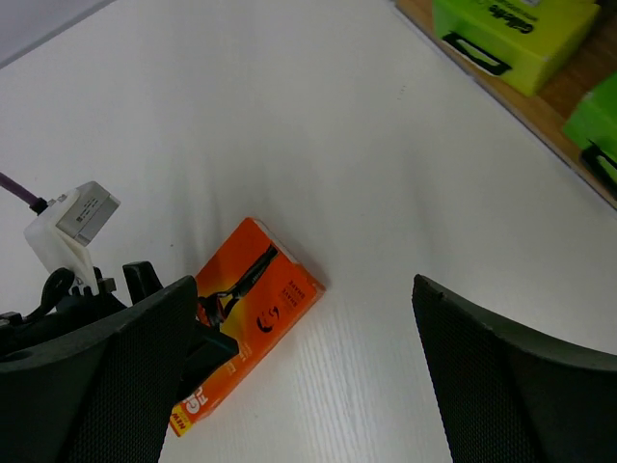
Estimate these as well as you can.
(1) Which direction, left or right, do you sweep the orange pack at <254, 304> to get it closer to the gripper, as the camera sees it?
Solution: right
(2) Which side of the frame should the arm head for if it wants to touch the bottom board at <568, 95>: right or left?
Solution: right
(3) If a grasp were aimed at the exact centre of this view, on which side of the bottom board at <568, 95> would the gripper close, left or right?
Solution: left
